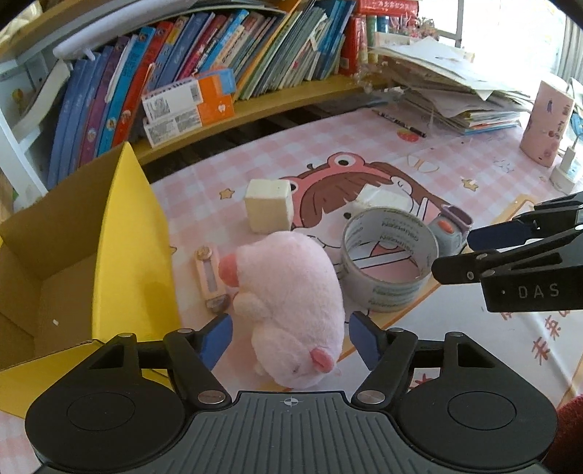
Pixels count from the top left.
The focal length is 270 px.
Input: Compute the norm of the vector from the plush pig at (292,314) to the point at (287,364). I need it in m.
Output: roughly 0.031 m
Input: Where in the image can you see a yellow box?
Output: (120,255)
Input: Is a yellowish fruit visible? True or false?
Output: false
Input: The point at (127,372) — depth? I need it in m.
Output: roughly 0.063 m
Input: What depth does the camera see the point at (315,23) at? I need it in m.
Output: roughly 0.374 m
